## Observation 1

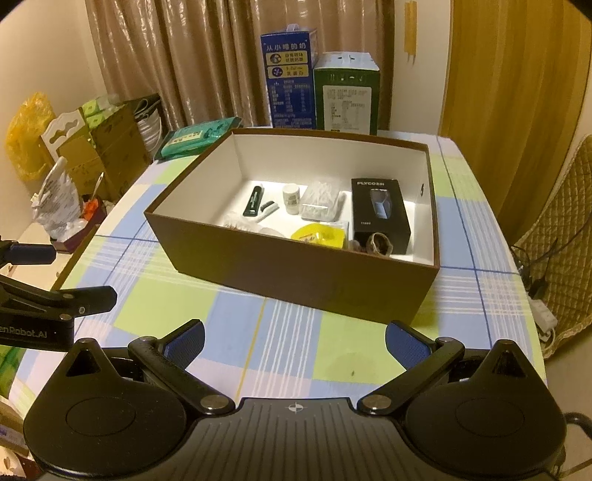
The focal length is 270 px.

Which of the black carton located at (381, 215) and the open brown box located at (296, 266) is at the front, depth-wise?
open brown box
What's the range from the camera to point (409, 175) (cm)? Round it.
41
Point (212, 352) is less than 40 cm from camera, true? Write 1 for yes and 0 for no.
1
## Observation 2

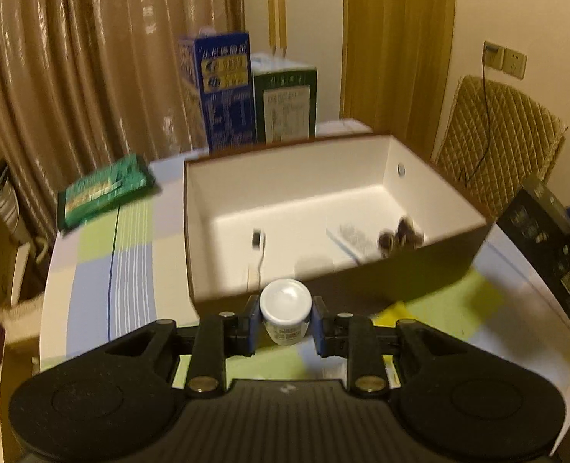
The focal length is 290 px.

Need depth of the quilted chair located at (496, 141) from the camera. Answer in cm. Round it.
71
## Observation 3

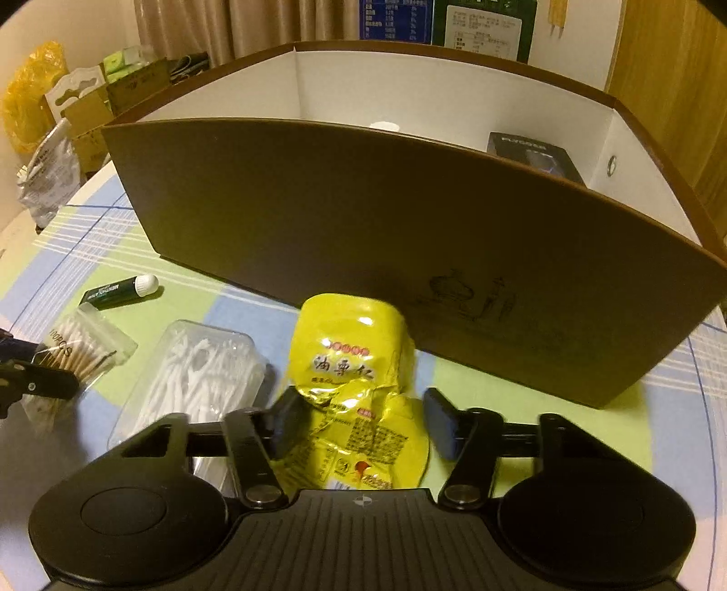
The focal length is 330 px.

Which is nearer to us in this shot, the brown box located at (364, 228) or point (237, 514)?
point (237, 514)
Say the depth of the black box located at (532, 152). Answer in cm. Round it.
24
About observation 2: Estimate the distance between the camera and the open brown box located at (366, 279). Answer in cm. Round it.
25
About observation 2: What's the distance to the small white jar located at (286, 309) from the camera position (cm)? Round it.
12
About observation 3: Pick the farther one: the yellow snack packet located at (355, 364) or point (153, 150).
point (153, 150)
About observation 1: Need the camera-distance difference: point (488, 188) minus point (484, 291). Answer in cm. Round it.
38
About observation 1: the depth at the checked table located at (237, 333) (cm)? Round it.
32
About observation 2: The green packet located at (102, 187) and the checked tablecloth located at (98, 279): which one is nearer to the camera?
checked tablecloth
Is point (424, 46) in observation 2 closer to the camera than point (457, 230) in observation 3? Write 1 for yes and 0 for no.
0
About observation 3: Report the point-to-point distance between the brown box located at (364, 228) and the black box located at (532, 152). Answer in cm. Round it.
21
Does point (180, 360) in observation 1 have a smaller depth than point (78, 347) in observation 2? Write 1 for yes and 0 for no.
1
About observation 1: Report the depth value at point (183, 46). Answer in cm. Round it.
112
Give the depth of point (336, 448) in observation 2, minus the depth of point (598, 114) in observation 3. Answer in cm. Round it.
-17
